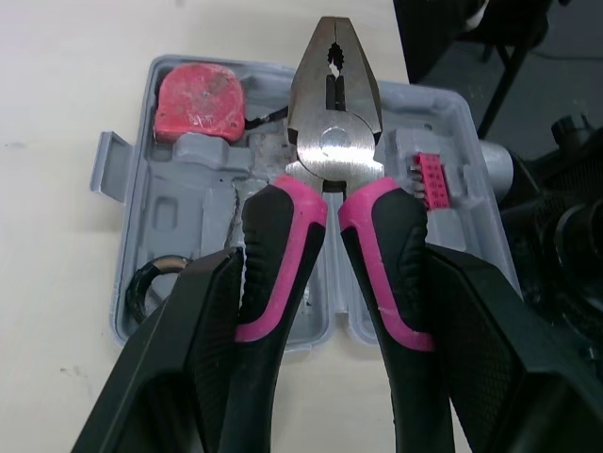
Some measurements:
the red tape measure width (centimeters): 6
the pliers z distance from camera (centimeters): 10
